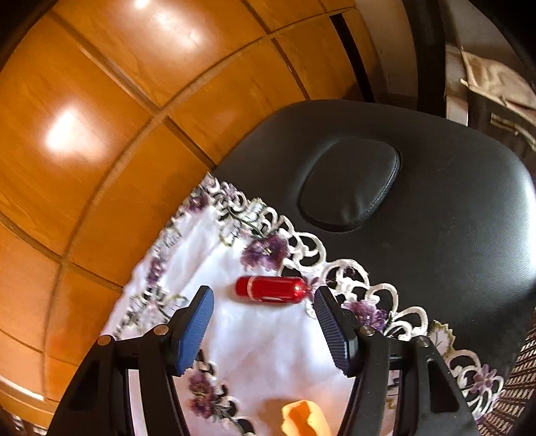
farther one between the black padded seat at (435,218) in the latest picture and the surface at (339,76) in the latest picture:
the surface at (339,76) in the latest picture
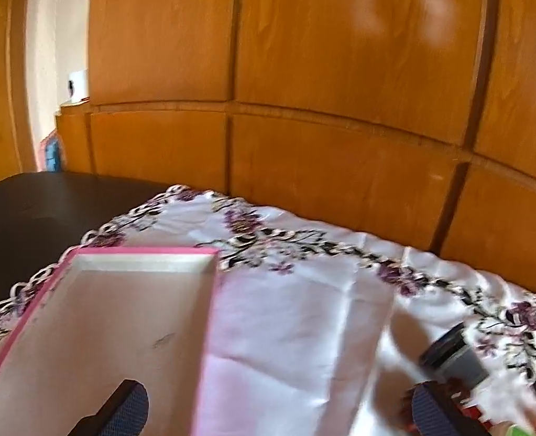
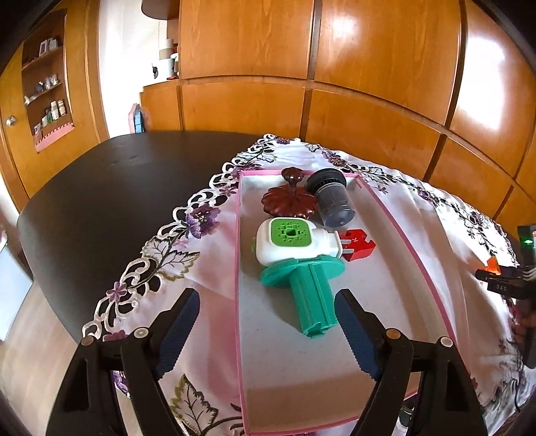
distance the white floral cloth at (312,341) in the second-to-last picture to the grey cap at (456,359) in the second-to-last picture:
13 cm
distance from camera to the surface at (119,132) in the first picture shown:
29 cm
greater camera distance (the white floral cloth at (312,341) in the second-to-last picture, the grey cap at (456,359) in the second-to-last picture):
the white floral cloth
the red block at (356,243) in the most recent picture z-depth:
21 cm
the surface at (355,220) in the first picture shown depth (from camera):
20 cm
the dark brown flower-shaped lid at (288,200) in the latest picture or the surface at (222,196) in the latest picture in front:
the dark brown flower-shaped lid at (288,200) in the latest picture
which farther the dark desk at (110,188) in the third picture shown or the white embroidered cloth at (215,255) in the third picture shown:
the dark desk
